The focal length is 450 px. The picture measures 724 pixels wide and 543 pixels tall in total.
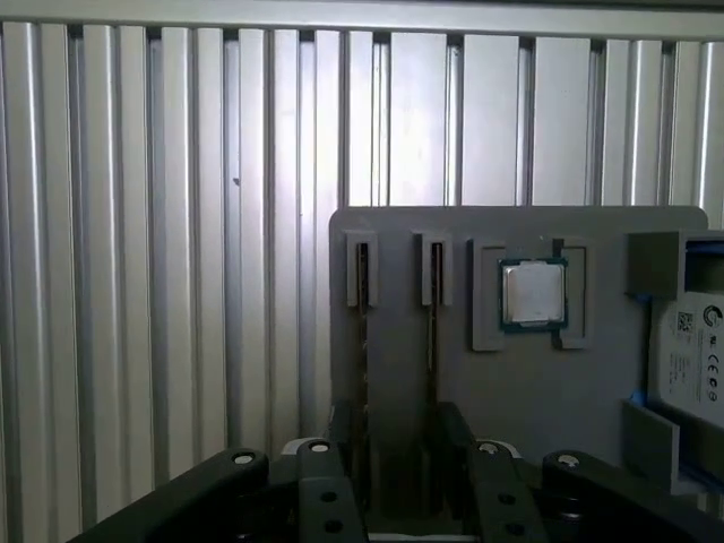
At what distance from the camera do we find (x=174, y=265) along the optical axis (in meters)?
0.24

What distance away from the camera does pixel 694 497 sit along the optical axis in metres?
0.26

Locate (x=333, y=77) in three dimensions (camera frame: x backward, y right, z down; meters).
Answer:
(-0.235, -0.016, -0.105)

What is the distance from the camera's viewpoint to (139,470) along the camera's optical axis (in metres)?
0.24

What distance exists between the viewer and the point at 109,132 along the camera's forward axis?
0.761ft

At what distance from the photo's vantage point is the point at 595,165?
0.24 meters

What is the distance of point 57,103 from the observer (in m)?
0.23

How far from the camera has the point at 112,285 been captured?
0.24 metres

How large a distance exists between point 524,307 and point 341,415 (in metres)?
0.13

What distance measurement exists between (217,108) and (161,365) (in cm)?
14.1

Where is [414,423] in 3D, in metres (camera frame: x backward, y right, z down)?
(-0.240, 0.028, 0.079)

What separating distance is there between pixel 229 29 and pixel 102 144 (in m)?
0.09

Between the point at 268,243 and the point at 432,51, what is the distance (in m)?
0.13

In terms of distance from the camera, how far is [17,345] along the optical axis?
23.6 centimetres

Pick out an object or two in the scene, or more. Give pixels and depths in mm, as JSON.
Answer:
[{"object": "processor chip", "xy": [531, 294], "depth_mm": 226}, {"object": "silver hard drive", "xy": [688, 362], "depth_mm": 211}, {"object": "grey parts tray", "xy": [397, 328], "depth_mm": 236}]
